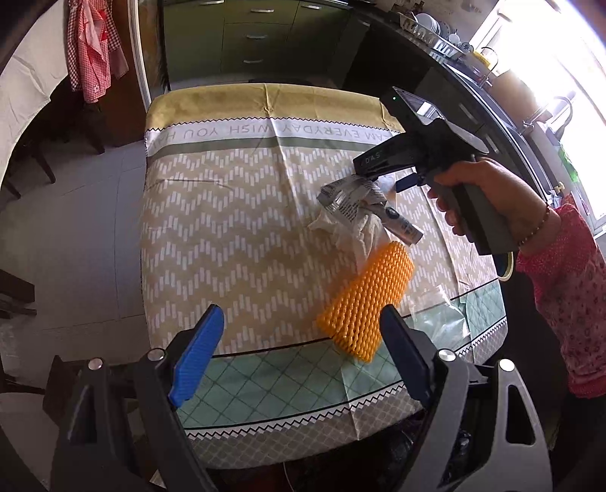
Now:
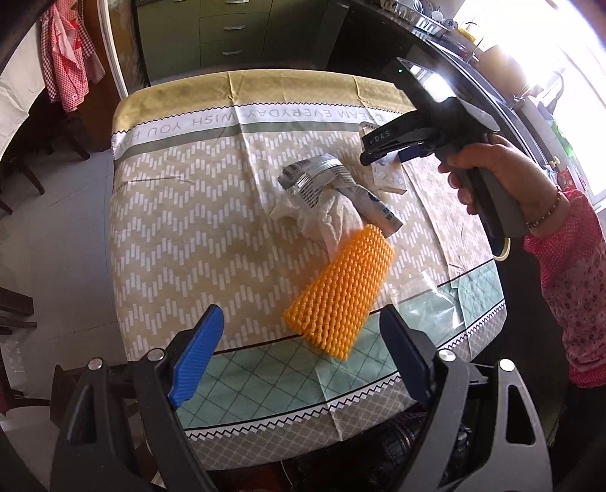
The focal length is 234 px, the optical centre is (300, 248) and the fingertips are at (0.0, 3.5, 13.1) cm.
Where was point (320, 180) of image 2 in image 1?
[355, 196]
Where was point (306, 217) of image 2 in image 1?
[341, 232]
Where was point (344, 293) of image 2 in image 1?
[373, 301]
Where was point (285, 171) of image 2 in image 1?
[322, 190]
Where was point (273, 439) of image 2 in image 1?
[296, 437]
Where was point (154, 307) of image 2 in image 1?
[188, 305]
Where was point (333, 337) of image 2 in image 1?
[362, 340]
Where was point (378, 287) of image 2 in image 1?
[400, 298]
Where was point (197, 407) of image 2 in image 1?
[224, 405]
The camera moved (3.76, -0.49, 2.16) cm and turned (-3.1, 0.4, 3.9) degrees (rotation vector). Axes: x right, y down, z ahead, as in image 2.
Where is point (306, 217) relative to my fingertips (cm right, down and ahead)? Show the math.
Match in image 1: (341, 232)
Lens distortion: small
With the camera's turn undone = (341, 232) rotated by (3.1, -0.4, -3.9) degrees = (338, 217)
Disparity in x = 338 - 306 = 32 px
Pixels from centre = 338 - 300 = 38 px
Depth = (focal length × move right - pixels from centre × move ahead) / disparity = (234 × 3.76 - 38 × 2.16) / 32 = (879.84 - 82.08) / 32 = 797.76 / 32 = 24.9 cm
Right of the camera = (x - centre x) × depth / focal length = (306 - 300) × 24.9 / 234 = 0.6 cm
Down from the camera = (y - centre y) × depth / focal length = (217 - 248) × 24.9 / 234 = -3.3 cm
From the fingertips = (right, down, depth) - fingertips = (0.6, -3.3, 24.9) - (0.0, 3.5, 13.1) = (0.6, -6.8, 11.8) cm
Between the fingers? no
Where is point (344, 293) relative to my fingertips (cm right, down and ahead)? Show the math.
Match in image 1: (373, 301)
Lens distortion: too large to triangulate
Estimated depth ≈ 22.2 cm
Right of the camera ≈ 4.3 cm
Down from the camera ≈ 4.4 cm
From the fingertips = (right, down, depth) - fingertips = (4.3, 4.4, 22.2) - (0.0, 3.5, 13.1) = (4.3, 0.9, 9.1) cm
Between the fingers? no
